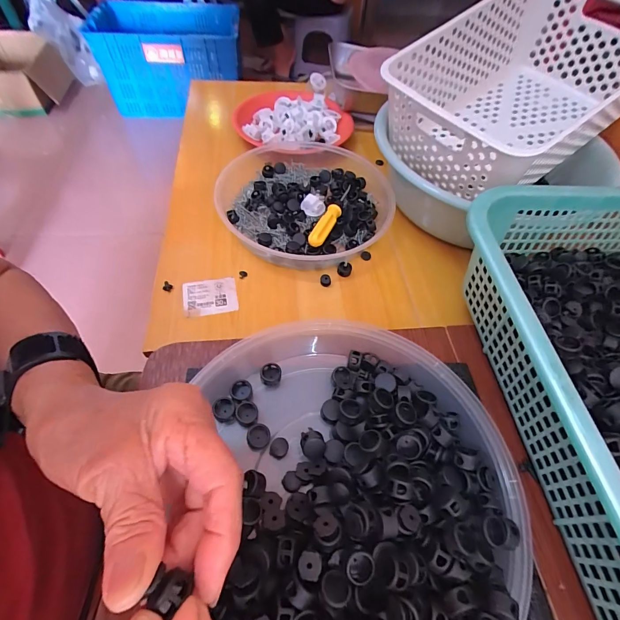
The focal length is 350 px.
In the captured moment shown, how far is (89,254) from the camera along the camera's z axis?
1.760 m

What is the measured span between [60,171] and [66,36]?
1.762 feet

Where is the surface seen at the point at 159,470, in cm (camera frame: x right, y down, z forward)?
(-6.9, 7.3, 15.7)

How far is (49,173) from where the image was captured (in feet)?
5.055

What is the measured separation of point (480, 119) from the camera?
507mm

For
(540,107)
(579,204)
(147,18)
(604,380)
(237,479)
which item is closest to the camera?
(237,479)

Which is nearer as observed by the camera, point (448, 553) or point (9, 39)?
point (448, 553)

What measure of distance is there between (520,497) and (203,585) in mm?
198

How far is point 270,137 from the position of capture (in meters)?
0.553

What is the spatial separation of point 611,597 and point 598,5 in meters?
0.625

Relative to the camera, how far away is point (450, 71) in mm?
475

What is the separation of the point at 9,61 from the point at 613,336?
2.214 m

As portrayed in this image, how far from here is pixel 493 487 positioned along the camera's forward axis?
228 millimetres

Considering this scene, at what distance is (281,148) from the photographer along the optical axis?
1.732 feet

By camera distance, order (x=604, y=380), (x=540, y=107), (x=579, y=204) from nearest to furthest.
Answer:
1. (x=604, y=380)
2. (x=579, y=204)
3. (x=540, y=107)

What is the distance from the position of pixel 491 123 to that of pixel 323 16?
5.311 ft

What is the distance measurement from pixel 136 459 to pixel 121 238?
190.4 centimetres

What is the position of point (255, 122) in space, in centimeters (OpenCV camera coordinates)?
(-9.2, -31.8, 58.5)

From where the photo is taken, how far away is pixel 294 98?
604 mm

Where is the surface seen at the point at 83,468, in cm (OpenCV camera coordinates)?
(-9.7, 6.8, 14.9)

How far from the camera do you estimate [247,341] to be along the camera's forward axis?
0.268 metres

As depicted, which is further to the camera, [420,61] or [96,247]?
[96,247]

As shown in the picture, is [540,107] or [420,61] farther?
[540,107]
